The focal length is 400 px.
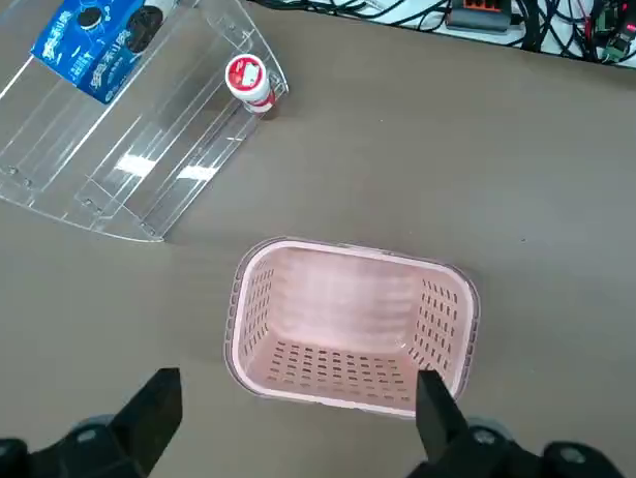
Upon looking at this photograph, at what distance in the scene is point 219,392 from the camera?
666 mm

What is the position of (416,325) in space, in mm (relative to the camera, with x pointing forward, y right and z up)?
(636, 157, -138)

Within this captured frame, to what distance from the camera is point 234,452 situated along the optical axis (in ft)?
2.199

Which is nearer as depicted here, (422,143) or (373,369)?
(373,369)

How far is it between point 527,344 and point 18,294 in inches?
33.42

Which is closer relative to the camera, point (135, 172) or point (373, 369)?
point (373, 369)

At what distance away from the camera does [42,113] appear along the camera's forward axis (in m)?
0.620

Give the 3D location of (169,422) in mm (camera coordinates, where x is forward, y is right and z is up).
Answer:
(131, -49, -60)

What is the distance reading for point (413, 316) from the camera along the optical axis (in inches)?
25.44

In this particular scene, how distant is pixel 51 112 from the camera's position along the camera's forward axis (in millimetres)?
619

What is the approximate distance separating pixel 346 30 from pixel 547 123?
356 millimetres

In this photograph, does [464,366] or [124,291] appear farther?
[124,291]

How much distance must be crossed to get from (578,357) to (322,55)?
25.77 inches

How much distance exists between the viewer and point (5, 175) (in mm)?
493

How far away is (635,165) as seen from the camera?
25.43 inches

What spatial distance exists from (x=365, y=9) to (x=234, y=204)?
372 mm

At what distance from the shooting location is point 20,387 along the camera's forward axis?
665 mm
